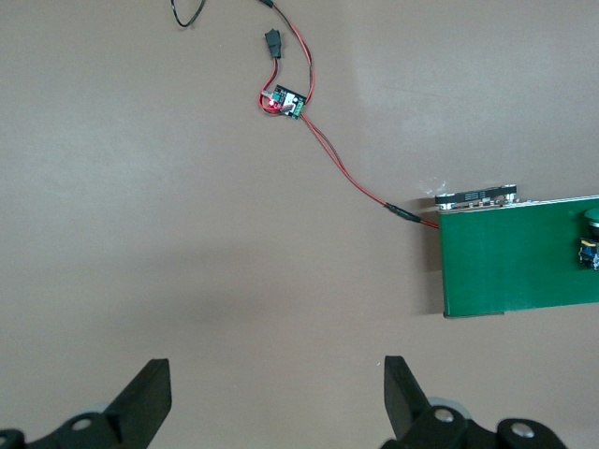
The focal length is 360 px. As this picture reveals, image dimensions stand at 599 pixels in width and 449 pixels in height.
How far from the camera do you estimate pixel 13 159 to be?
1.911ft

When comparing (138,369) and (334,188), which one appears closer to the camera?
(334,188)

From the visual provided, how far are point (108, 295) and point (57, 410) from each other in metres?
0.246

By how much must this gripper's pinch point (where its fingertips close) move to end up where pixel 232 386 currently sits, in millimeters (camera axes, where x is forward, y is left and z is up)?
(462, 111, -213)

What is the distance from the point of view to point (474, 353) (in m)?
0.597

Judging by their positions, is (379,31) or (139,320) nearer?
(379,31)

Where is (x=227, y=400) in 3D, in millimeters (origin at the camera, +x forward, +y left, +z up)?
(631, 130, -302)

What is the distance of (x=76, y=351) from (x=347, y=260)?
499mm

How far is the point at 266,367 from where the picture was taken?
2.026ft

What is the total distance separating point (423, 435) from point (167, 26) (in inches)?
24.36

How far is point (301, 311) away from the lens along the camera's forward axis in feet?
1.966

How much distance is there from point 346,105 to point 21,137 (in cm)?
51.9

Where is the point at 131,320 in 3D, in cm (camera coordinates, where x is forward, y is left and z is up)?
(61.6, 29.2, -15.7)

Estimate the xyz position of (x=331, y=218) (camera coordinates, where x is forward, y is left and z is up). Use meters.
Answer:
(0.574, -0.046, 0.016)

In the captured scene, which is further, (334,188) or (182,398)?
(182,398)

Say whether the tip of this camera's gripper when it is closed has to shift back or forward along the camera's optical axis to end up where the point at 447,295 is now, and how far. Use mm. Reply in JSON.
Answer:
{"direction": "forward", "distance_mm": 351}

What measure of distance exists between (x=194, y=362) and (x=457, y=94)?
0.605 m

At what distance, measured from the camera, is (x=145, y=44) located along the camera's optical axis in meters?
0.546

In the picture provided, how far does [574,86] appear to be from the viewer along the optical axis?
1.731 ft

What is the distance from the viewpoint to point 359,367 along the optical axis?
610 millimetres

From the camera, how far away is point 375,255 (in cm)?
58.0

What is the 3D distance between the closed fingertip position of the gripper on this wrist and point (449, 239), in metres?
0.406

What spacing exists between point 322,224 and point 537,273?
0.312 m

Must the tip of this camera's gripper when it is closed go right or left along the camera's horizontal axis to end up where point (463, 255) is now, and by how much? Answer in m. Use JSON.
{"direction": "right", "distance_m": 0.236}

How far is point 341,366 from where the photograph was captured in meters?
0.611
